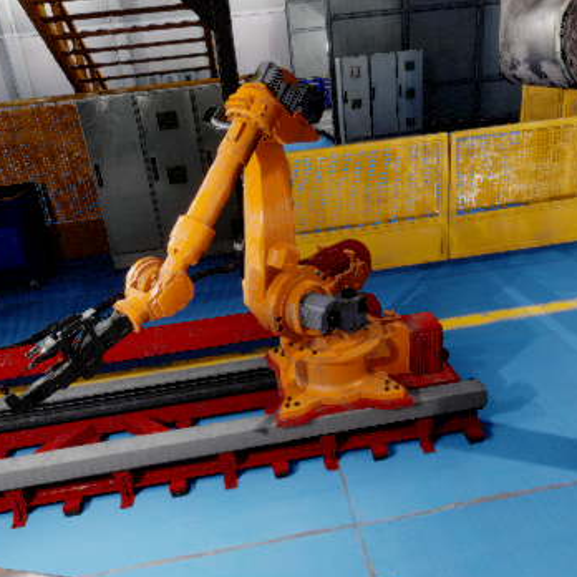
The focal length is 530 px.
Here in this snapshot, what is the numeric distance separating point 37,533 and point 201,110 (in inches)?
193

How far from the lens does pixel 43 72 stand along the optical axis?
21.1 meters

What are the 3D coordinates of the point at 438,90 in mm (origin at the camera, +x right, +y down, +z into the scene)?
(4036, -5345, 13944)

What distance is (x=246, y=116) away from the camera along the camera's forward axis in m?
2.51

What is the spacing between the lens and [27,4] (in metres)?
6.25

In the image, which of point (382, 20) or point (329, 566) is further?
point (382, 20)

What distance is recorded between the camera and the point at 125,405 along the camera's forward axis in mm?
3822

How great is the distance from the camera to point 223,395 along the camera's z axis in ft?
12.9

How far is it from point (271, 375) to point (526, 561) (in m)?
2.00

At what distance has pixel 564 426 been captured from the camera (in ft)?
11.8

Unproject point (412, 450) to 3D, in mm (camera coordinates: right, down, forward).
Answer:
(819, 1059, 3552)

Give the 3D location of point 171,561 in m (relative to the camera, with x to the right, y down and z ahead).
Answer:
(-0.64, 1.48, 2.99)

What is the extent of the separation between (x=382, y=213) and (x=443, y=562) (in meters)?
3.98

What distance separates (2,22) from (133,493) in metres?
22.5

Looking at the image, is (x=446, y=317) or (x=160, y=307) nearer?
(x=160, y=307)

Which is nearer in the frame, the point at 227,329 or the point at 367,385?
the point at 367,385

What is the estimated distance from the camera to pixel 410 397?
335 centimetres

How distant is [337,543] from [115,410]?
5.89ft

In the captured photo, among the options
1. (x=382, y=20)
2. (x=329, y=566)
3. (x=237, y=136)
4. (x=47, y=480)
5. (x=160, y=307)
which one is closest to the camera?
(x=160, y=307)

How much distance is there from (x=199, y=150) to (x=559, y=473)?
17.3 ft

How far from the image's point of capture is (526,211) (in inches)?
246

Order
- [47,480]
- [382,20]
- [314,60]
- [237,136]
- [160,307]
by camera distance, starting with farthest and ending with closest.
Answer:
[314,60], [382,20], [47,480], [237,136], [160,307]

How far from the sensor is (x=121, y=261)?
7.18 metres
